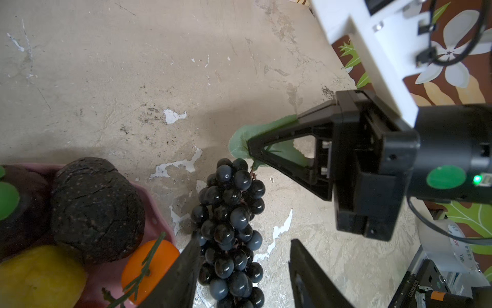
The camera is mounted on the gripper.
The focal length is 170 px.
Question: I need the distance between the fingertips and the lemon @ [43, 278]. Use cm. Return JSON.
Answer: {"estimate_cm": 13}

